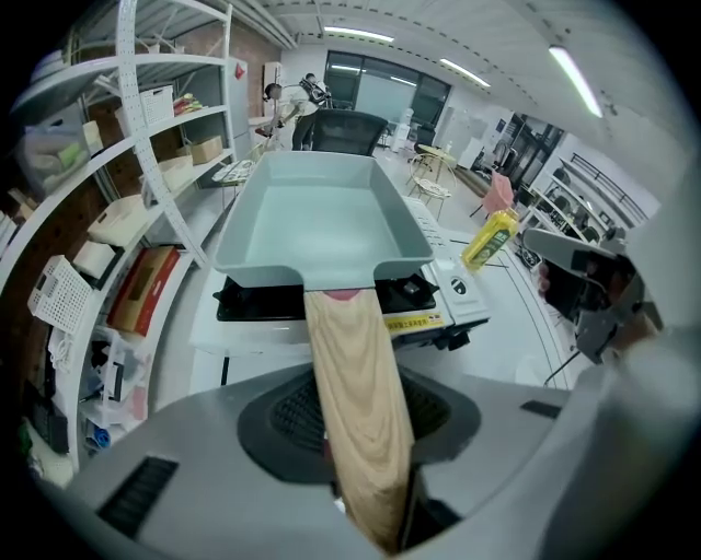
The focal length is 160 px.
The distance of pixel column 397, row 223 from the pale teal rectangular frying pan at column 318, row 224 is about 7.3 cm.
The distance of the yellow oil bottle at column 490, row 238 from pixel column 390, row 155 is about 463.8 cm.
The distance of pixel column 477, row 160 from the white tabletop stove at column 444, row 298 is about 652.1 cm.
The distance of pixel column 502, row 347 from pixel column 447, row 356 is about 14.4 cm.
